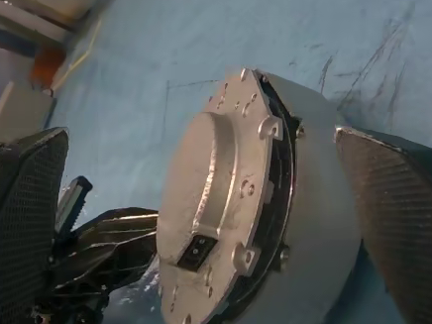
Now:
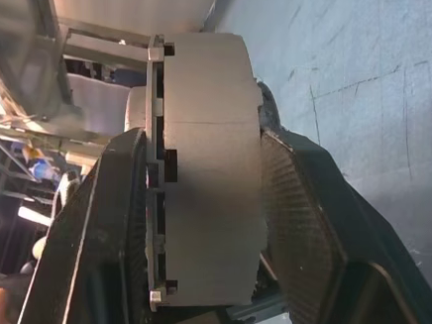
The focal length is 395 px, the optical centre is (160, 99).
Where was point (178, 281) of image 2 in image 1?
moved
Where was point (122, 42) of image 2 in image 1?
[7, 1]
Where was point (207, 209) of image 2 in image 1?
moved
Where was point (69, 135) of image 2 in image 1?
out of view
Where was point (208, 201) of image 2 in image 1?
moved
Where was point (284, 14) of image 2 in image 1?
[163, 10]
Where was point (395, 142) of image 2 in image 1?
hidden
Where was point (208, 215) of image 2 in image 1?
moved
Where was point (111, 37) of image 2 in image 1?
out of view
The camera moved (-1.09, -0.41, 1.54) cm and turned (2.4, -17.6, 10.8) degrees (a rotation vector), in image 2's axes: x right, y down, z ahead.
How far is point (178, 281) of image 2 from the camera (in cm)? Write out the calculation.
In image 1: it moved, so can't triangulate
Depth ≈ 9.9 cm
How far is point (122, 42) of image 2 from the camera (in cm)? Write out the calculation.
In image 1: (7, 1)
Lens distortion: small
Without the rotation = (7, 1) rotated by (-2.4, 17.6, -10.8) degrees = (123, 42)
Disparity in x = 123 − 122 = 1 px, too small to triangulate
Depth ≈ 109.3 cm
